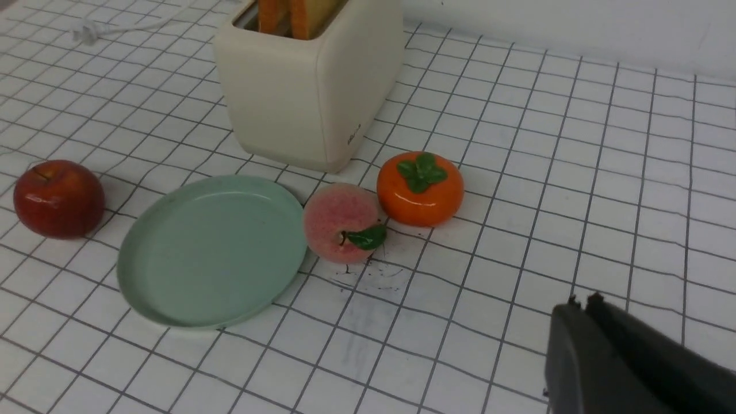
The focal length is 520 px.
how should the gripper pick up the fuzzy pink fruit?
gently, with a light grip around its sides
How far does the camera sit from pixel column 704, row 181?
Approximately 568 mm.
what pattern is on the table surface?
a grid of dark lines on white
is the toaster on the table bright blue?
no, it's cream colored
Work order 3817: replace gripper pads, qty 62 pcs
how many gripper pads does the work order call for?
62 pcs
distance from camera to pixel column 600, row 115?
Approximately 646 mm.
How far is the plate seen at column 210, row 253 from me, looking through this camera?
Approximately 512 mm.
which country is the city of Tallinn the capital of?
Estonia
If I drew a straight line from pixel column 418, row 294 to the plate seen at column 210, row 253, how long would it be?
Approximately 207 mm.
